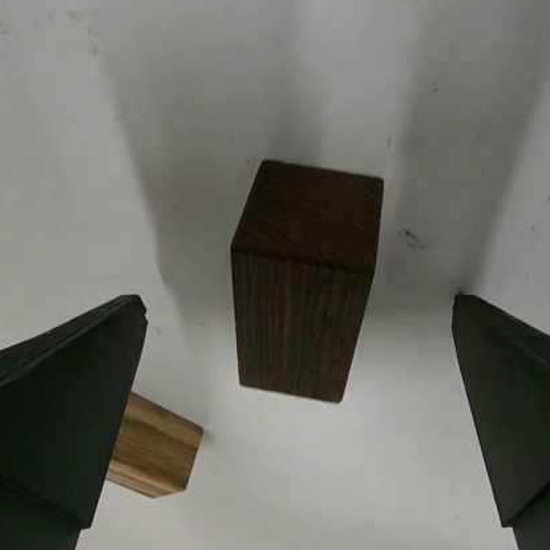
Q1. If the robot picked up the dark brown wooden block at x=308, y=280 and set it down at the tan block at x=156, y=444, would the object move farther from the camera or closer to the camera?
A) farther
B) closer
A1. A

Q2. In the frame, is the dark brown wooden block at x=308, y=280 to the right or to the left of the tan block at x=156, y=444?
A) left
B) right
A2. B

Q3. In the displayed image, does the tan block at x=156, y=444 lie down or up relative to the dark brown wooden block at x=308, y=280?
A) up
B) down
A3. B

Q4. Is the width of the dark brown wooden block at x=308, y=280 larger than 0.05 meters?
A) Yes
B) No
A4. B

